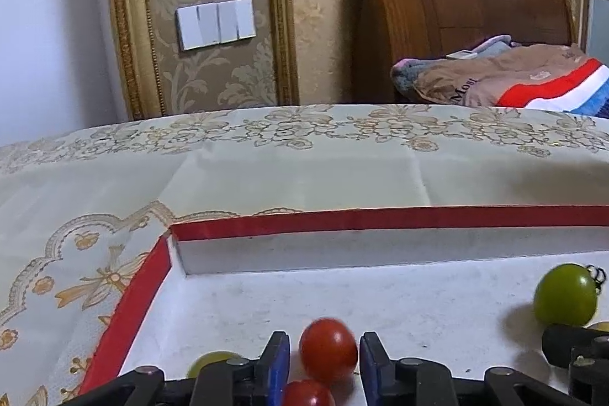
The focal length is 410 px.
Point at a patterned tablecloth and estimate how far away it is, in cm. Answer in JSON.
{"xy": [25, 262], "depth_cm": 25.7}
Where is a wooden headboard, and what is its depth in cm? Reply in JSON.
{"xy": [455, 13], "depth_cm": 117.0}
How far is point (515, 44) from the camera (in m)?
1.429
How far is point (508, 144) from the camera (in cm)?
39.7
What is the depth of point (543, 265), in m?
0.229
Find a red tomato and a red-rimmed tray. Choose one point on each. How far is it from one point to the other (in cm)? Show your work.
Red tomato: at (329, 349), depth: about 15.3 cm
Red-rimmed tray: at (411, 215), depth: about 22.5 cm
Offset across the image: about 7.2 cm
Depth offset = 22.5 - 15.3 = 7.2 cm
Distance = sqrt(offset across the image^2 + depth offset^2) = sqrt(7.2^2 + 7.2^2) = 10.2 cm
